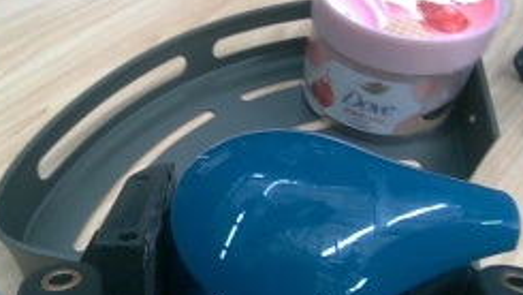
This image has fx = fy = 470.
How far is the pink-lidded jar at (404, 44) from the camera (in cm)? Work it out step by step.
Actual size ≈ 9.0 cm
Opposite edges: (315, 0), (467, 76)
Apparent size = √((467 − 315)² + (76 − 0)²) = 170 px
Depth = focal length × actual size ÷ apparent size = 470 × 9.0 ÷ 170 = 24.9 cm
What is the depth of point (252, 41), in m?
0.328
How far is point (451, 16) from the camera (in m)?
0.227
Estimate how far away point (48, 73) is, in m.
0.311
